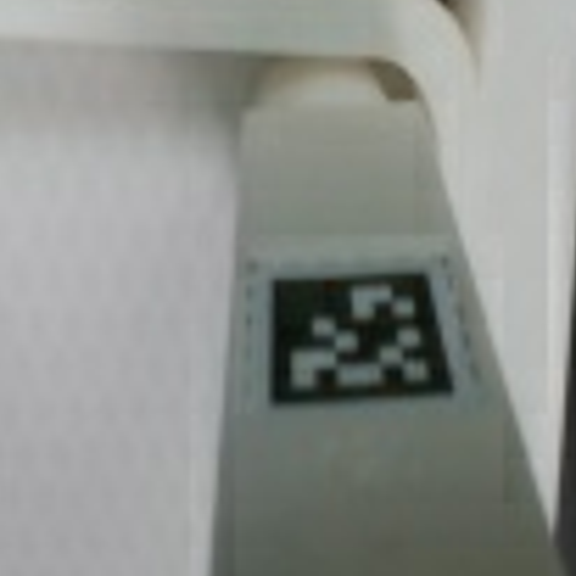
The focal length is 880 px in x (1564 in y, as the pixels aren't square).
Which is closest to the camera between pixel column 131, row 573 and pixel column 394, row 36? pixel column 394, row 36
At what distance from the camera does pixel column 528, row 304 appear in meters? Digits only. 0.167
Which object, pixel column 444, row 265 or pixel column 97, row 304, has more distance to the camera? pixel column 97, row 304
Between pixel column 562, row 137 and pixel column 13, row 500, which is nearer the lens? pixel column 562, row 137
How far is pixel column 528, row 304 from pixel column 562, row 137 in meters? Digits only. 0.019
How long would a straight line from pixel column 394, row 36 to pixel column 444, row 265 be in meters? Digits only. 0.058
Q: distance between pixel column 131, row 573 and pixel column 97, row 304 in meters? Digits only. 0.037
